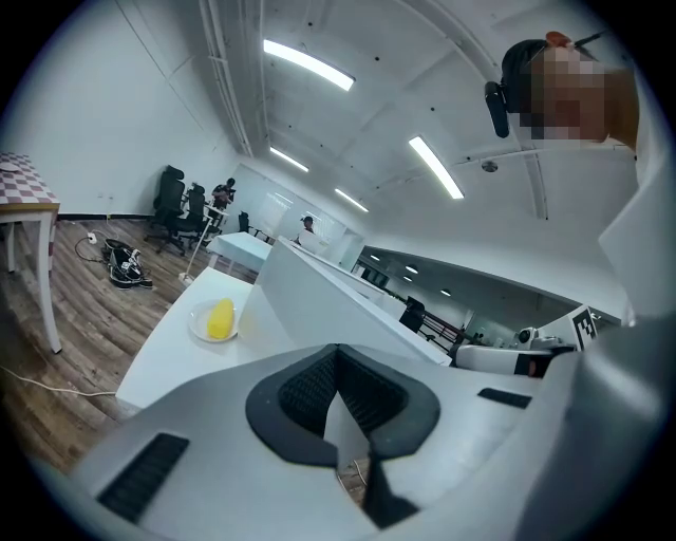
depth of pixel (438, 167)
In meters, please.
1.750m
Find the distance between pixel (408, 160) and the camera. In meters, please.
3.006m
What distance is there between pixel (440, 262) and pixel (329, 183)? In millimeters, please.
4456mm
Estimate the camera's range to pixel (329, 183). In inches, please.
211.1in
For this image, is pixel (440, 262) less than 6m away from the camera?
yep
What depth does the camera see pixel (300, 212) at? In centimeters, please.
525.5cm
